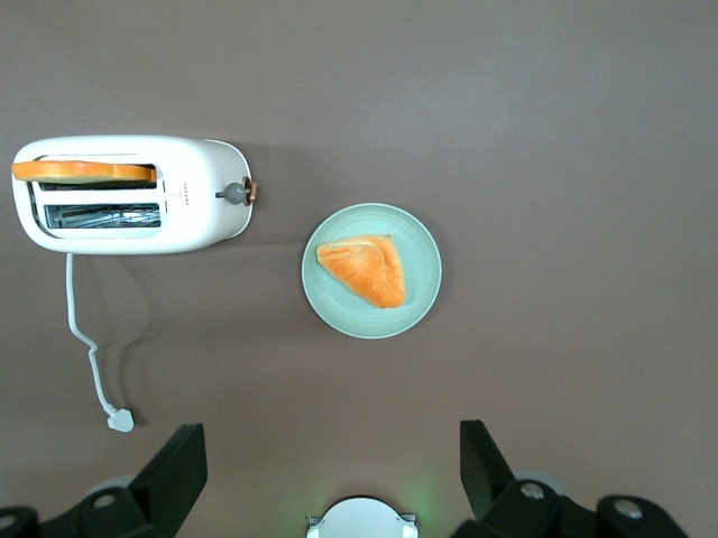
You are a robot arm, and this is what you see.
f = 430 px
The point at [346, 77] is 0.000 m above the table.
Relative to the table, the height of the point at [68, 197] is 0.157 m.
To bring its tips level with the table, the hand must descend 0.485 m.
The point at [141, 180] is 0.150 m above the table.
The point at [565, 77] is 0.000 m above the table.
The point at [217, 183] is 0.142 m above the table.
